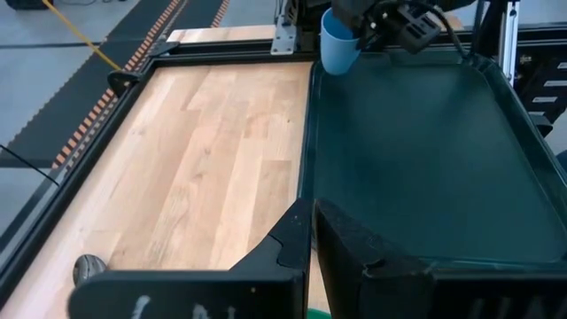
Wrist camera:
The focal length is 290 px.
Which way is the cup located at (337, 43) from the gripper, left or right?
right
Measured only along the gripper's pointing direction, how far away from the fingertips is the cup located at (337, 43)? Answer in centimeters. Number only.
40.7
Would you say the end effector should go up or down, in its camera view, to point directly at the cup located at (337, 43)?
up
